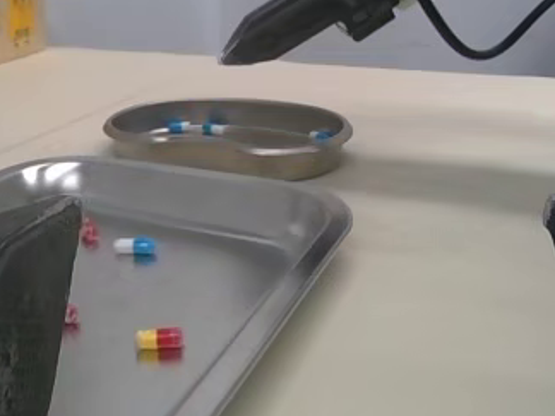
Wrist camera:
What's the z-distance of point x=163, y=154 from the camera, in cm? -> About 44.2 cm.
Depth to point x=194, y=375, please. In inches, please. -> The camera is 9.8 in from point x=194, y=375.
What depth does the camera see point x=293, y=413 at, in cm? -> 23.1 cm from the camera.
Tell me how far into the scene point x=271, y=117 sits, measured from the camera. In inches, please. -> Depth: 20.3 in.
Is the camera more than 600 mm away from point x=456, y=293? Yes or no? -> No.
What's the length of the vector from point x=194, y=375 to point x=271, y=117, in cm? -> About 29.7 cm, straight-line.
